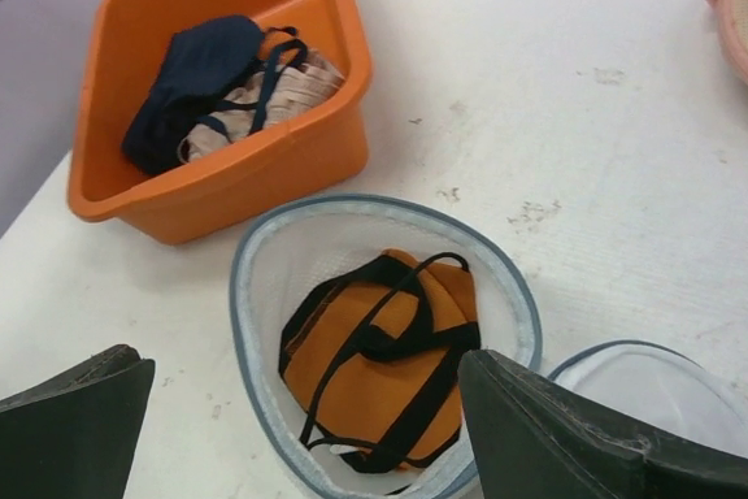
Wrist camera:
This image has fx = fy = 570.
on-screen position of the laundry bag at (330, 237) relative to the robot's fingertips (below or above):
above
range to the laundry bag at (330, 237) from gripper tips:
8 in
